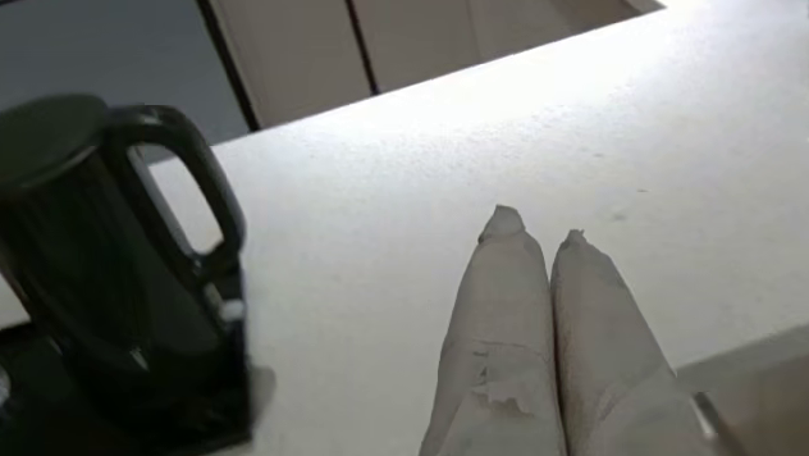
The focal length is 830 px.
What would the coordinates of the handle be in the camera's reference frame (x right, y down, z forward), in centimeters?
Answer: [-22.8, -14.1, 58.6]
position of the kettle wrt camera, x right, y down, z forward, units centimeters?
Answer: [-29.6, -9.8, 55.9]
